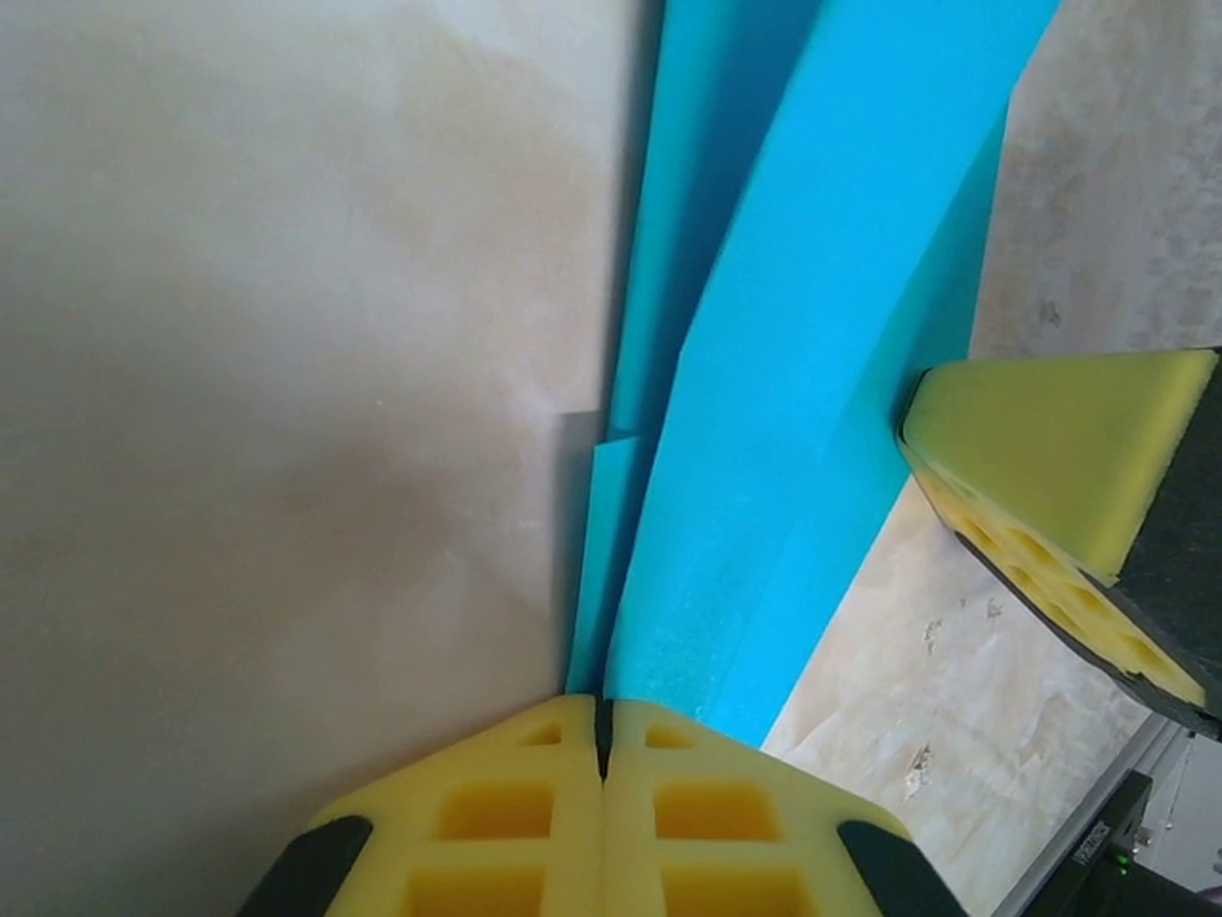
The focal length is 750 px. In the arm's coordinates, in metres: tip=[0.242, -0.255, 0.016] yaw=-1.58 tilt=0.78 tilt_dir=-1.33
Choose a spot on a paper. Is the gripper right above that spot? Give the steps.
Paper: pixel (802, 344)
Going straight down, the gripper lands at: (584, 725)
Error right in the image ≈ 0.026 m
Error up in the image ≈ 0.048 m
Image right, in the arm's axes = (cos(yaw), sin(yaw)) = (cos(-1.58), sin(-1.58)) = (-0.009, -1.000)
Image up, in the arm's axes = (-sin(yaw), cos(yaw)) = (1.000, -0.009)
Move = error right · image right + error up · image up = 0.026 · (-0.009, -1.000) + 0.048 · (1.000, -0.009) = (0.048, -0.026) m
New position = tip + move = (0.242, -0.255) + (0.048, -0.026) = (0.290, -0.281) m
Length of the move = √(0.048² + (-0.026)²) = 0.055 m
Lined up (within 0.02 m)? 0.055 ≥ 0.02, so no
